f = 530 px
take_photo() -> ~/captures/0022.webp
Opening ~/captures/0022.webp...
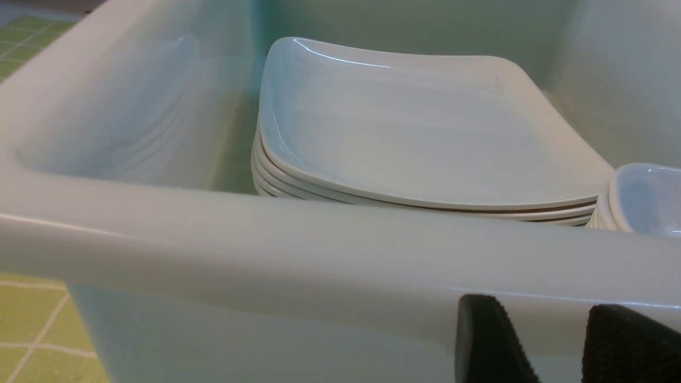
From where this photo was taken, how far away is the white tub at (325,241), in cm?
12.6 centimeters
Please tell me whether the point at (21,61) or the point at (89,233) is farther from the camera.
The point at (21,61)
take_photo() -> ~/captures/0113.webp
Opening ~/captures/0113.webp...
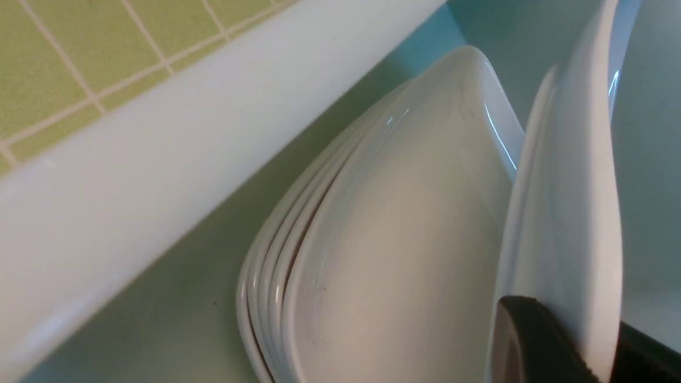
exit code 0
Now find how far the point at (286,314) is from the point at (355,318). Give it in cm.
5.3 centimeters
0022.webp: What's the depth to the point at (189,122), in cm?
30.5 centimeters
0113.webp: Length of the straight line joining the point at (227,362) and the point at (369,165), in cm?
10.4 centimeters
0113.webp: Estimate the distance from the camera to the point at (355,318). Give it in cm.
22.4 centimeters
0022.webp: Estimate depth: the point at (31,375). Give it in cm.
25.2 centimeters
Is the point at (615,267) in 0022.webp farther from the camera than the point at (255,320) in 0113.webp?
No
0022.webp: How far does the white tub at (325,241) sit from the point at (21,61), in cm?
49.3 centimeters
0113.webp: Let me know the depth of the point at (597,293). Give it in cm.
9.5 centimeters
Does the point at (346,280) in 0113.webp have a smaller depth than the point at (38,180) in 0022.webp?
No
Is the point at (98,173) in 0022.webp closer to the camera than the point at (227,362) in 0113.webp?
Yes
